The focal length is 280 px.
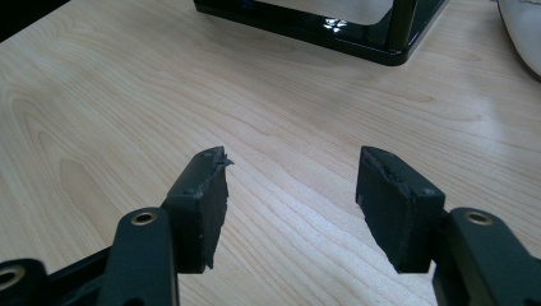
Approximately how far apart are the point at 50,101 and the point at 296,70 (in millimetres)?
278

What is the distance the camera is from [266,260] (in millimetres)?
170

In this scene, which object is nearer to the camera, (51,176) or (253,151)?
(253,151)

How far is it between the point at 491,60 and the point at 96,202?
33.6 cm

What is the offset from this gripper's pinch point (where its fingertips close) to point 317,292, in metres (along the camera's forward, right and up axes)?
(0.043, 0.018, -0.072)

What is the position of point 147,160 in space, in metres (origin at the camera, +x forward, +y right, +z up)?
(0.234, -0.104, -0.006)

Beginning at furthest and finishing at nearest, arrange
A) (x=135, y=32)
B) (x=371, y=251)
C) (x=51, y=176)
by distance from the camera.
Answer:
1. (x=135, y=32)
2. (x=51, y=176)
3. (x=371, y=251)

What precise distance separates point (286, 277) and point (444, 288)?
4.37 inches

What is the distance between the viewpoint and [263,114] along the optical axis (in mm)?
236

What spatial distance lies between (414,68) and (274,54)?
12.7 cm

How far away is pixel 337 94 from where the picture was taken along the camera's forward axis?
232 mm

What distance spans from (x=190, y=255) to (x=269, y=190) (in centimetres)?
12.5

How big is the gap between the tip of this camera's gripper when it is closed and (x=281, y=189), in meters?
0.085

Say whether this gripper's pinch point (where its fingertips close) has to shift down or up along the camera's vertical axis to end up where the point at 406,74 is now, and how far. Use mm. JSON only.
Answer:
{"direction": "up", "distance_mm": 71}

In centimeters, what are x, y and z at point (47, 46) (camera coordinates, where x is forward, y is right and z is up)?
(38.4, -31.0, 14.8)

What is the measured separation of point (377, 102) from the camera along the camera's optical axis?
219 mm

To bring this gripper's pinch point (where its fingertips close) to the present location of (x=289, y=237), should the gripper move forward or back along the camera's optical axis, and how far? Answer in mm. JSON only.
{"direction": "forward", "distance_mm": 63}

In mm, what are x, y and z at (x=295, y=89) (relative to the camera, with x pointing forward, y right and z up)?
(244, 22, 55)

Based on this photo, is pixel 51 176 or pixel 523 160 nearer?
pixel 523 160

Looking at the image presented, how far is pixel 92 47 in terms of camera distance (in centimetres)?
35.8

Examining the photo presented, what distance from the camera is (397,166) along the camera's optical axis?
81 millimetres

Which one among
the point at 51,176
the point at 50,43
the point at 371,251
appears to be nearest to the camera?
the point at 371,251

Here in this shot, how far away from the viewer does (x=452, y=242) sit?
0.208 feet

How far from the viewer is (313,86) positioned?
24.3 centimetres

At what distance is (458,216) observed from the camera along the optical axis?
6.6 centimetres

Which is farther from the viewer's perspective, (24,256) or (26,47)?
(26,47)

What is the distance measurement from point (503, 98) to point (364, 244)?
0.151m
